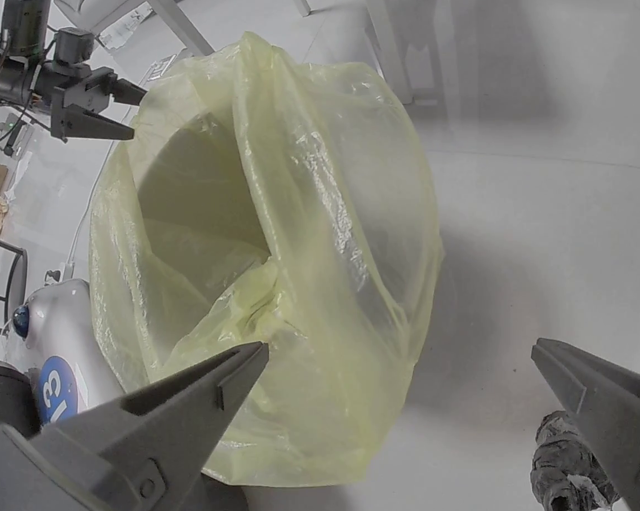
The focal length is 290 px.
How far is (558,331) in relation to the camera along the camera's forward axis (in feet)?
0.873

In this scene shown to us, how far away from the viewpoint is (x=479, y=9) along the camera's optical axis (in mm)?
406

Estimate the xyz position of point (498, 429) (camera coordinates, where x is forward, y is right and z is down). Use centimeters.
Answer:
(27.9, 19.4, 21.9)

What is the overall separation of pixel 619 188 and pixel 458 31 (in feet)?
1.409

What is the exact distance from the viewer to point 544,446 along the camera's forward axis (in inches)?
7.74

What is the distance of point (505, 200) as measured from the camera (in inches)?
12.78

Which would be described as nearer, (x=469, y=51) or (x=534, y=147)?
(x=534, y=147)

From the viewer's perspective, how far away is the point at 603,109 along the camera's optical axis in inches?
10.40

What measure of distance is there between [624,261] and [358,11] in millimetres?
775

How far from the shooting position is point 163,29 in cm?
116.5

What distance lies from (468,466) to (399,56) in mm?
558

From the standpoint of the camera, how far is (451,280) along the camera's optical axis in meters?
0.342

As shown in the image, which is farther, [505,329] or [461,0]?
[461,0]

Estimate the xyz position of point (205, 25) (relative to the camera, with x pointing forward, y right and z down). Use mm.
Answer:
(934, -521, -877)

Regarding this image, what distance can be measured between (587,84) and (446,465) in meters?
0.613

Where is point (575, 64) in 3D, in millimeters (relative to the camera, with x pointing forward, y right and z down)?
(294, 426, -322)

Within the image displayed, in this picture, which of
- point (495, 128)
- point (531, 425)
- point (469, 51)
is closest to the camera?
point (531, 425)

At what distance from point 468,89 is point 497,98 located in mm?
54

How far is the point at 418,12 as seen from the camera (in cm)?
47.5

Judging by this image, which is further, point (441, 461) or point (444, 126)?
point (444, 126)

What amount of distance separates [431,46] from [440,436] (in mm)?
649

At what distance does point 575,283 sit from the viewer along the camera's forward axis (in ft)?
0.866

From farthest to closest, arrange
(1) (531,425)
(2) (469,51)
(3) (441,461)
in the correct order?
1. (2) (469,51)
2. (3) (441,461)
3. (1) (531,425)
